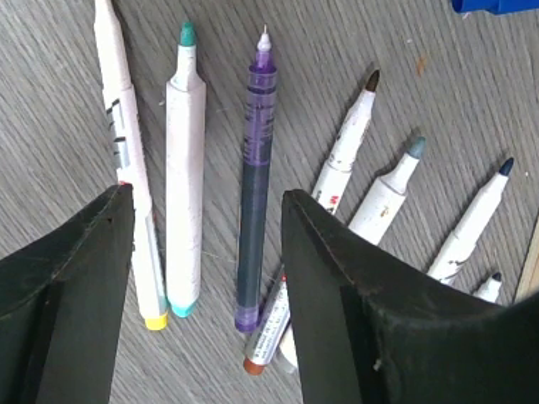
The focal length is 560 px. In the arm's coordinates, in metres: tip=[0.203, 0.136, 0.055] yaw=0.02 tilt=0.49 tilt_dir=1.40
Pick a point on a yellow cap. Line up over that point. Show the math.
Yellow cap: pixel (154, 323)
Going straight down, the gripper lands at: (196, 139)
Error right in the picture ~ -0.017 m
Error up in the picture ~ -0.077 m
Picture right, in the arm's axes = (cos(yaw), sin(yaw)) = (cos(0.02), sin(0.02)) = (1.000, 0.020)
Picture up, in the arm's axes = (-sin(yaw), cos(yaw)) = (-0.020, 1.000)
Move = error right * picture right + error up * picture up = -0.017 * (1.000, 0.020) + (-0.077) * (-0.020, 1.000) = (-0.015, -0.077) m
Target = tip + move = (0.203, 0.136) + (-0.015, -0.077) = (0.188, 0.059) m
Distance to move = sqrt((-0.015)**2 + (-0.077)**2) = 0.078 m
Lined up to begin with (within 0.02 m)? 0.078 >= 0.02, so no
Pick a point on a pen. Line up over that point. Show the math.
Pen: pixel (118, 97)
Going straight down, the gripper lands at: (196, 139)
Error right in the picture ~ -0.024 m
Error up in the picture ~ 0.016 m
Picture right, in the arm's axes = (cos(yaw), sin(yaw)) = (cos(0.02), sin(0.02)) = (1.000, 0.020)
Picture up, in the arm's axes = (-sin(yaw), cos(yaw)) = (-0.020, 1.000)
Move = error right * picture right + error up * picture up = -0.024 * (1.000, 0.020) + 0.016 * (-0.020, 1.000) = (-0.024, 0.016) m
Target = tip + move = (0.203, 0.136) + (-0.024, 0.016) = (0.179, 0.152) m
Distance to move = sqrt((-0.024)**2 + 0.016**2) = 0.029 m
Lined up to begin with (within 0.02 m)? 0.029 >= 0.02, so no
